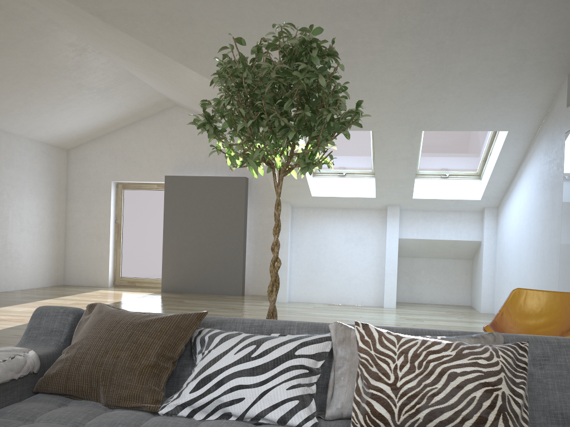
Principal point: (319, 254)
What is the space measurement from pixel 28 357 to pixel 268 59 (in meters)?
1.53

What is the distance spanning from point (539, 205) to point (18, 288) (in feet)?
28.5

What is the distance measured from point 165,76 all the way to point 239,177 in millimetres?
2737

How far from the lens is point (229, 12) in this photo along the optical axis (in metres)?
4.71

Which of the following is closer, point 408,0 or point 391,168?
point 408,0

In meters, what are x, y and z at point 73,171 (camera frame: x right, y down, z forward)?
(-5.02, -1.70, 10.11)

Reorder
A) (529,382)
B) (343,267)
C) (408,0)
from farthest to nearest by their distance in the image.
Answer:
(343,267), (408,0), (529,382)

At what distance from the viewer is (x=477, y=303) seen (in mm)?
8355

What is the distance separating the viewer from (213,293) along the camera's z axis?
938 cm

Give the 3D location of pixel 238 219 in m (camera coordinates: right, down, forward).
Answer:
(-1.52, -0.66, 9.29)

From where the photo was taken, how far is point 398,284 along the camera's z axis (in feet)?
30.2

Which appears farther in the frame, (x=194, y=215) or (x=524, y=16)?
(x=194, y=215)

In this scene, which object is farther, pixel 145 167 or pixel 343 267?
pixel 145 167

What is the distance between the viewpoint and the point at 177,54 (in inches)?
209

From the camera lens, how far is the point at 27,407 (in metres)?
1.65

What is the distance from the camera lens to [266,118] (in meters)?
2.14

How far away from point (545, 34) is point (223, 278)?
6637 millimetres

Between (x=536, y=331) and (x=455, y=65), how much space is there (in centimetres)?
291

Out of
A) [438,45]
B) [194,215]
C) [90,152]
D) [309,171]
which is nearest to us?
[309,171]

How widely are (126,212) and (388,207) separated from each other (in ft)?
18.0

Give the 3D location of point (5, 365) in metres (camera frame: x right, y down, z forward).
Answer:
(-1.07, 0.38, 1.68)

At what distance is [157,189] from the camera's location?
10.1 m

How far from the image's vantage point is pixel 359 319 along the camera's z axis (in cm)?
681
